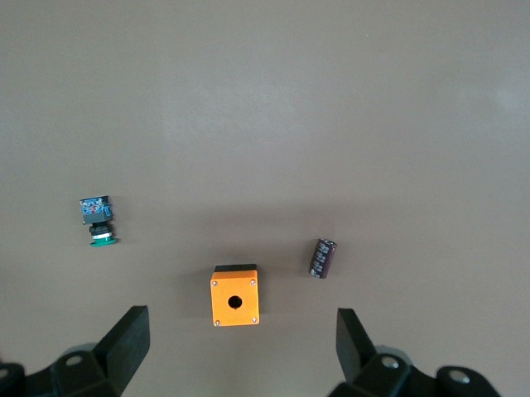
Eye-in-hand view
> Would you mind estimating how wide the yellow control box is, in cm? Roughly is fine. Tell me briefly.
Around 7 cm across.
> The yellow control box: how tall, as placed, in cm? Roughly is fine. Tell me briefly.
Its top is 6 cm up.
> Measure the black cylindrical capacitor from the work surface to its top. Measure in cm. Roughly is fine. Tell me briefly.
It stands 3 cm high.
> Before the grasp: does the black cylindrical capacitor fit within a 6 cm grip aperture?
yes
